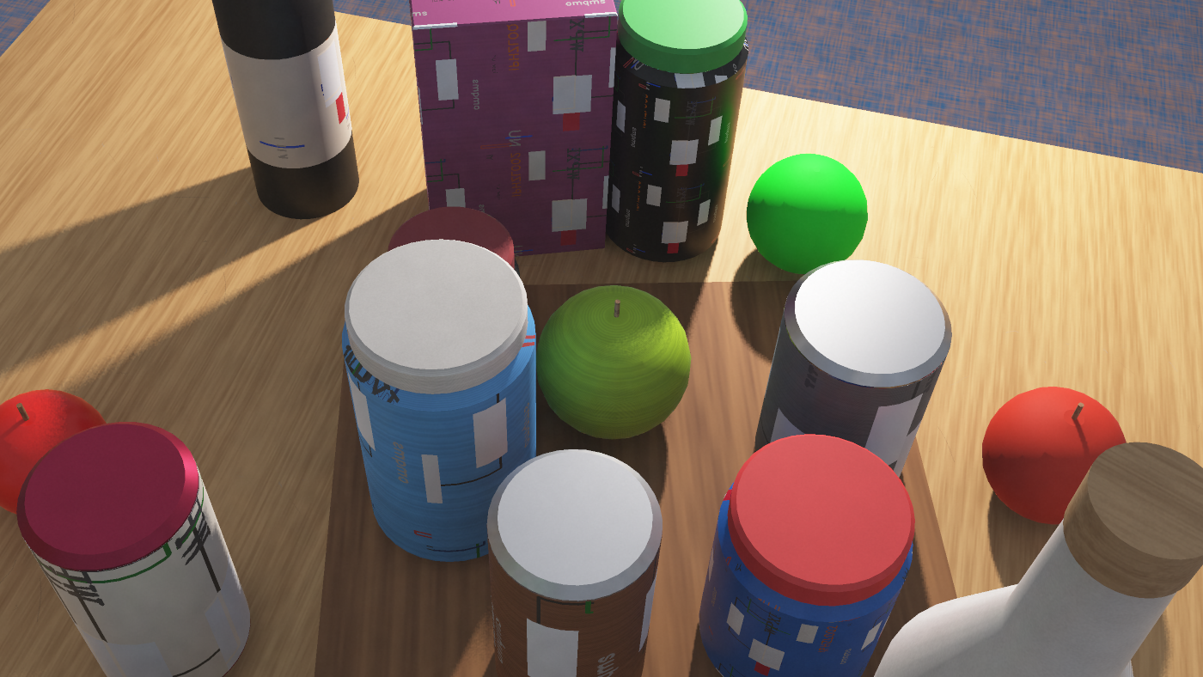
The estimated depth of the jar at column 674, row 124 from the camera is 64.4 centimetres.
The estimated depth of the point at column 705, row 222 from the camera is 70.9 centimetres.
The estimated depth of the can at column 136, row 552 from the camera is 46.5 centimetres.
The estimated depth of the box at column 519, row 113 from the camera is 64.8 centimetres.
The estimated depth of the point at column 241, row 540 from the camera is 60.6 centimetres.
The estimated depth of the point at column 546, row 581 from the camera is 46.1 centimetres.
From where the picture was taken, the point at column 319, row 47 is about 66.2 centimetres away.
